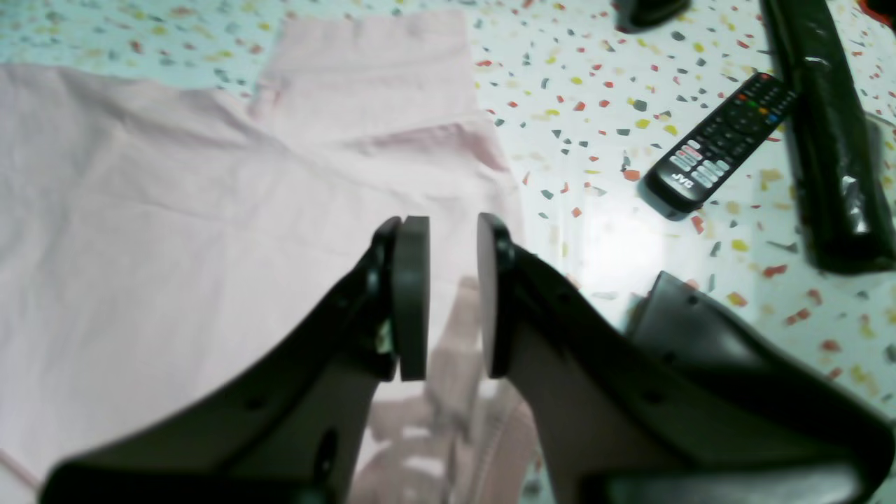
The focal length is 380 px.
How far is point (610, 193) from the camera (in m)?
0.301
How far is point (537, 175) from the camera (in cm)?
30.5
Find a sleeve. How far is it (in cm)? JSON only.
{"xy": [370, 70], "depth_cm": 34.3}
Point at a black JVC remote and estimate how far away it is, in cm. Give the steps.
Location: (714, 148)
Endpoints: (702, 121), (743, 162)
Span in pixels = sqrt((743 - 702)**2 + (162 - 121)**2) = 58 px
Physical span ~ 4.5 cm
Depth = focal length * physical span / span in pixels = 380 * 4.5 / 58 = 29.5 cm
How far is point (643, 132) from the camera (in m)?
0.325
